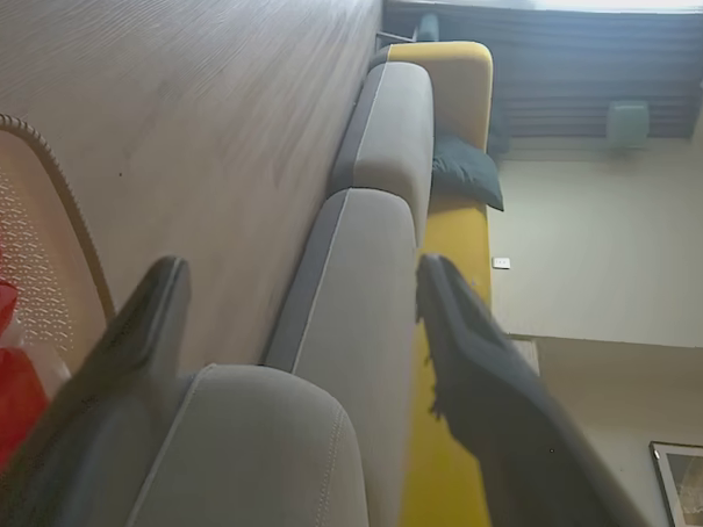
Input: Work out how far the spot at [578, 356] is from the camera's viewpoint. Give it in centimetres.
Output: roughly 265 cm
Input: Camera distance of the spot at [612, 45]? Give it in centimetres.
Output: roughly 346 cm
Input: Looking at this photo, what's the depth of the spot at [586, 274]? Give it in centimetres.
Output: roughly 288 cm
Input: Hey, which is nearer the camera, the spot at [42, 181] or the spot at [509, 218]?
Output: the spot at [42, 181]
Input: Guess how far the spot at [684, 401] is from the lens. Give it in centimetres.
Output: roughly 279 cm
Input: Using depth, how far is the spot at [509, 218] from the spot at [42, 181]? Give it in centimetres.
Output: roughly 301 cm
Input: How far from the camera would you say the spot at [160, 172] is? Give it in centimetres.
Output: roughly 90 cm
